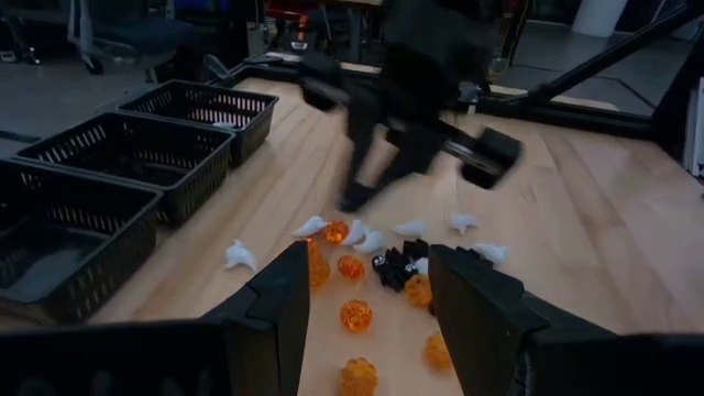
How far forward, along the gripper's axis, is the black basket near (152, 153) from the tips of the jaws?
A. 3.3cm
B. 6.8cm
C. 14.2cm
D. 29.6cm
D. 29.6cm
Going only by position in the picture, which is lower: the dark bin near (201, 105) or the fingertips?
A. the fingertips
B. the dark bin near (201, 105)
A. the fingertips
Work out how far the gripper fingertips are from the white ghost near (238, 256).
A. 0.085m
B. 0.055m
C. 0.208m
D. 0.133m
C. 0.208m
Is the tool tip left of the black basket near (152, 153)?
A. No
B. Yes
A. No
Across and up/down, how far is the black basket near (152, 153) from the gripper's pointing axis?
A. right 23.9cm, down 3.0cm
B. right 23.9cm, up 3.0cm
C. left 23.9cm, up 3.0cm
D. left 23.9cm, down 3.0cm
D. left 23.9cm, down 3.0cm
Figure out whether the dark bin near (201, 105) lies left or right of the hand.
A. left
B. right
A. left
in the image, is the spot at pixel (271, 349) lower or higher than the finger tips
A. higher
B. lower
B. lower
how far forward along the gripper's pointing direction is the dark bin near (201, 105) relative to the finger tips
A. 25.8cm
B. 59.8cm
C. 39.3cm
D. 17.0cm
C. 39.3cm
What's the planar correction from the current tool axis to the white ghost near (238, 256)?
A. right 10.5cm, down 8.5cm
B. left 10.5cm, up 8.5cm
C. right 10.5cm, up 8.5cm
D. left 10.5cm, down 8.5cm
D. left 10.5cm, down 8.5cm
